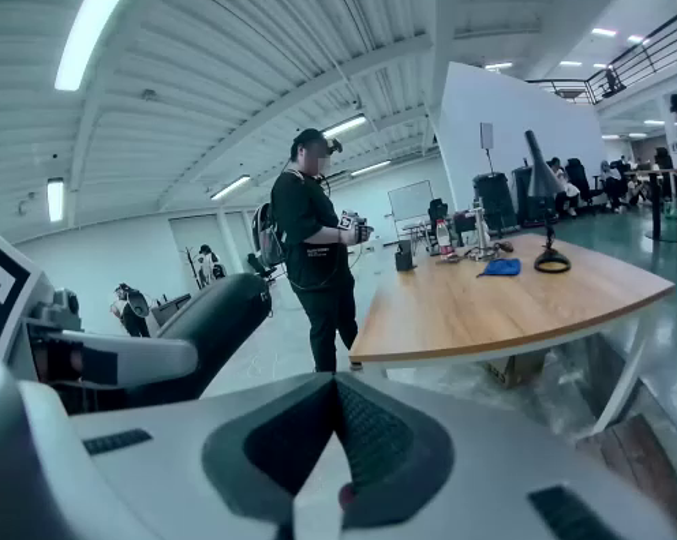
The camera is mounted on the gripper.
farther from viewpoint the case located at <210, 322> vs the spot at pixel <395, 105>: spot at pixel <395, 105>
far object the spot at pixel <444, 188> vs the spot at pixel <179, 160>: spot at pixel <444, 188>
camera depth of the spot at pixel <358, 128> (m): 3.7
